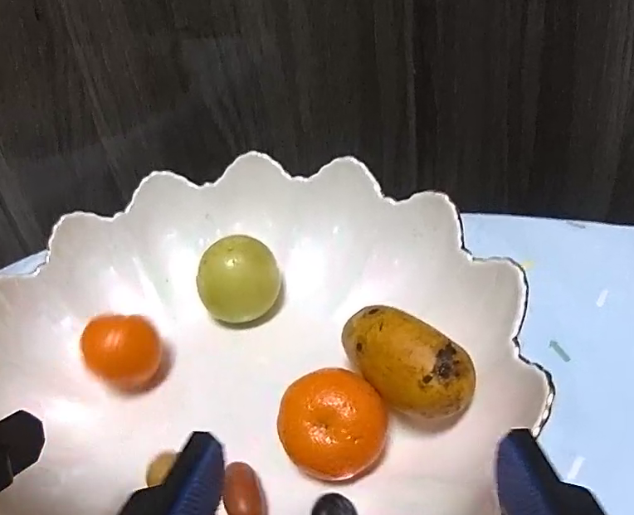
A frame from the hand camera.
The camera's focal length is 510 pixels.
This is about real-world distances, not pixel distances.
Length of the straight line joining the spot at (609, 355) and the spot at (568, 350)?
2.4cm

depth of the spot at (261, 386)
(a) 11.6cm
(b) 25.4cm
(b) 25.4cm

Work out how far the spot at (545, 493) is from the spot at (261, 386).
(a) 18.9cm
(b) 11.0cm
(a) 18.9cm

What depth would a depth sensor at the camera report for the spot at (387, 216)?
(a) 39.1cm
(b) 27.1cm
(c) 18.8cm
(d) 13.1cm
(b) 27.1cm

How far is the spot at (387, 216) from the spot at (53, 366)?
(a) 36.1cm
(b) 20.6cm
(b) 20.6cm

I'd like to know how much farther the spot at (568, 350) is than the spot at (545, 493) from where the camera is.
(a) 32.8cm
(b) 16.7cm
(b) 16.7cm

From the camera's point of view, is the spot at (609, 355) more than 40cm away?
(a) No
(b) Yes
(a) No

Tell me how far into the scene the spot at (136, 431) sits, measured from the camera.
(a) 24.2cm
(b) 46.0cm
(a) 24.2cm

